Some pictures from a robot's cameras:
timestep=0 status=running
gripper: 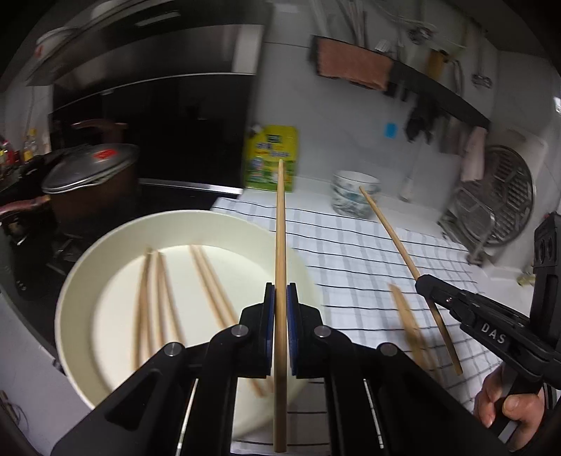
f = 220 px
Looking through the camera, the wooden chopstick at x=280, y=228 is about 16 centimetres away.
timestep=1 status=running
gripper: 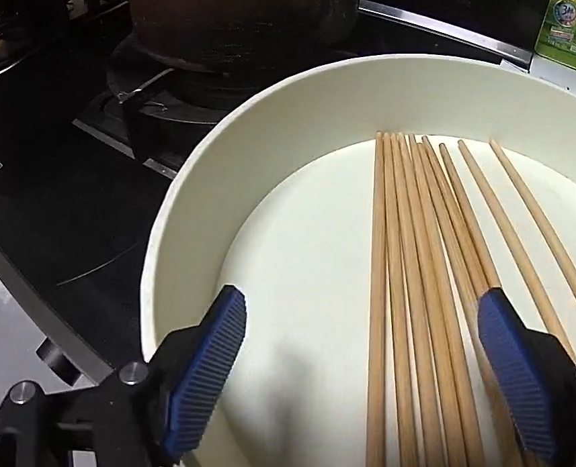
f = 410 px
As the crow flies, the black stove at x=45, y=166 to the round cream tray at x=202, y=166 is 20 centimetres.
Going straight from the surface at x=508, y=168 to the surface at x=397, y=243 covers 11 centimetres.
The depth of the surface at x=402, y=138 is 25 centimetres.
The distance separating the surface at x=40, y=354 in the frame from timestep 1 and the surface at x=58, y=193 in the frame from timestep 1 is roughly 12 centimetres.
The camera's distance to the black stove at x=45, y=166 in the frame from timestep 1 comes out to 29 centimetres.
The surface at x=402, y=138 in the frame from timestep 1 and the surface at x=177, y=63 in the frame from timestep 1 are 16 centimetres apart.
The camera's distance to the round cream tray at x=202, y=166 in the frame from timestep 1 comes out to 17 centimetres.
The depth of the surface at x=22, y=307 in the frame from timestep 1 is 21 centimetres.
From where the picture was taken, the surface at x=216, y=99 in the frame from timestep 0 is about 40 centimetres away.
